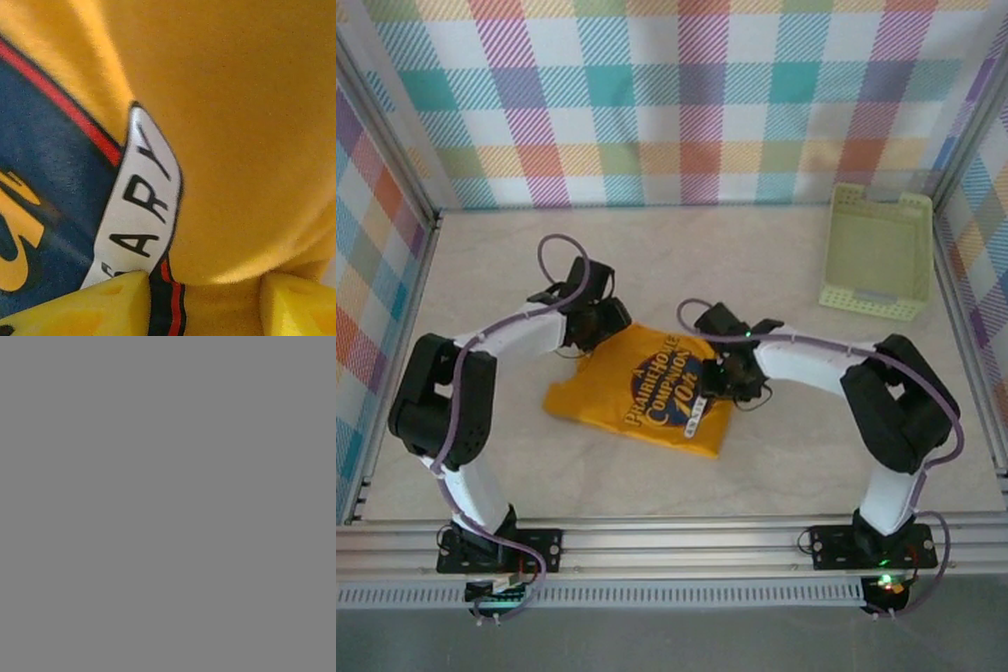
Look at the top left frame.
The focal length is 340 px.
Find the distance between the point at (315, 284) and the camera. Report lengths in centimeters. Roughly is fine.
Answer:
The depth is 8 cm.
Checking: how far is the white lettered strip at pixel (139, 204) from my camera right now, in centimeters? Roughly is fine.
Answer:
Roughly 9 cm from the viewpoint.
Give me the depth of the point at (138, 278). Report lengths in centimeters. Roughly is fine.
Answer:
Somewhere near 9 cm.
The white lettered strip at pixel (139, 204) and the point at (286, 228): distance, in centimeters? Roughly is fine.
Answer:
Approximately 4 cm.
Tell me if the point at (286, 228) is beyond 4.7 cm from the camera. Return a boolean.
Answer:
true
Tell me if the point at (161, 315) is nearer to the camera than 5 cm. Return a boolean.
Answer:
false
